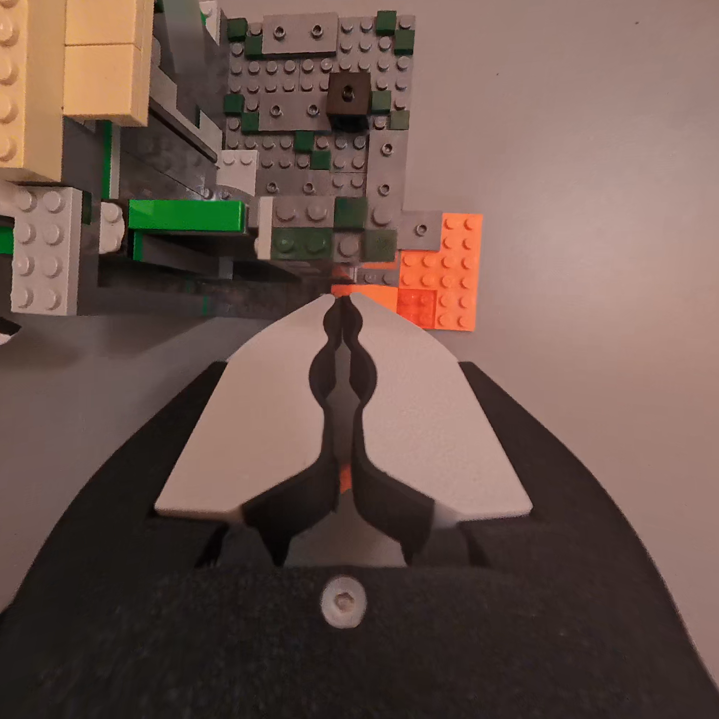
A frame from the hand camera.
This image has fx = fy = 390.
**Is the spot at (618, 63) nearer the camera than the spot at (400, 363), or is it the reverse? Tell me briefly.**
The spot at (400, 363) is the nearer one.

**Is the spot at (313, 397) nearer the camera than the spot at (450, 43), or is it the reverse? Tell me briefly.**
The spot at (313, 397) is the nearer one.

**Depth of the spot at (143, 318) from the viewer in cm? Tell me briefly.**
It's 18.3 cm away.

